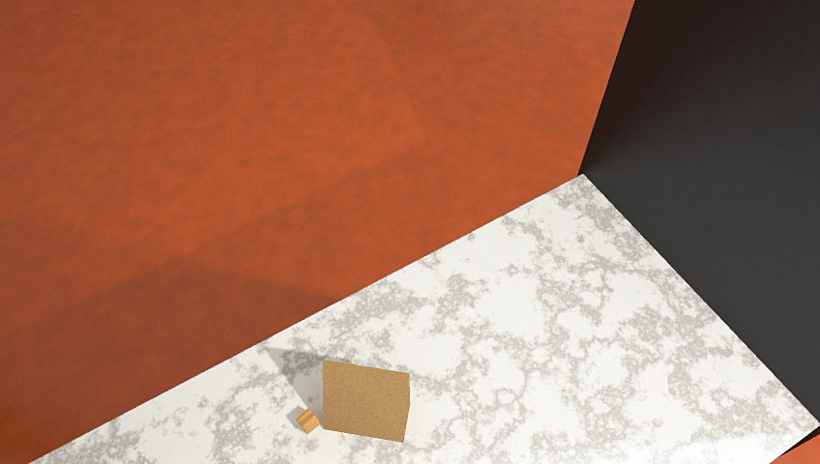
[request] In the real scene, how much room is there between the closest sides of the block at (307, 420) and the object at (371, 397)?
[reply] approximately 0.7 centimetres
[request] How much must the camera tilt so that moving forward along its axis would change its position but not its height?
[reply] approximately 57°
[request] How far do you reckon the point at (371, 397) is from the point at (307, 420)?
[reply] approximately 11.0 centimetres
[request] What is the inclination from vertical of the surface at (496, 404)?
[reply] approximately 90°
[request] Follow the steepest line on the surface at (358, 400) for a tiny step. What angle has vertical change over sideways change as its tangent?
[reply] approximately 65°
